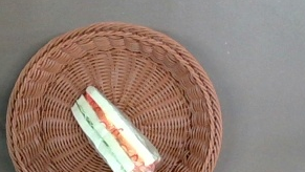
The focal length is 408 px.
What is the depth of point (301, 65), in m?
0.587
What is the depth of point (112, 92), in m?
0.577
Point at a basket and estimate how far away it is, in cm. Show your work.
Pixel: (47, 164)
Endpoints: (6, 127), (221, 127)
Span in pixels = 221 - 6 = 215 px
True span ≈ 28.9 cm
Depth = focal length * true span / span in pixels = 408 * 28.9 / 215 = 54.8 cm
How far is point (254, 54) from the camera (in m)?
0.583
